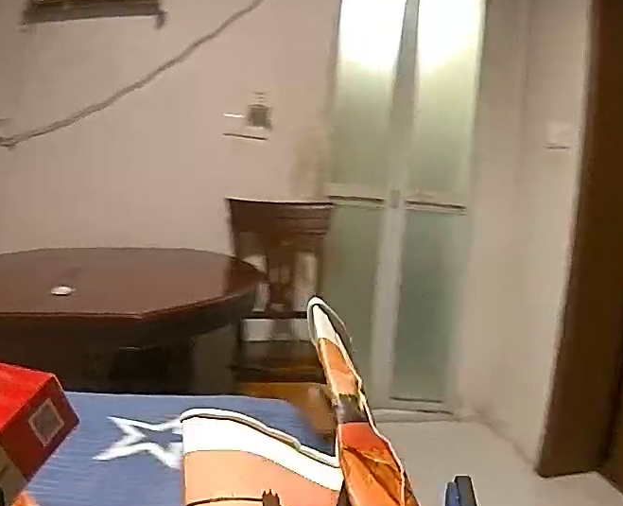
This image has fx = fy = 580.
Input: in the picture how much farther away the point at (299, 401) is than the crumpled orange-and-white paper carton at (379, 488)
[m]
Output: About 1.50 meters.
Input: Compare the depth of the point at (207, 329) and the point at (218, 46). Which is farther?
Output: The point at (218, 46).
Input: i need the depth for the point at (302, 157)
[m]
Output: About 2.43 meters.
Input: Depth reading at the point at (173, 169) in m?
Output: About 2.36 meters.
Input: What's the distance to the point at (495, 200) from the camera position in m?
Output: About 2.56 meters.
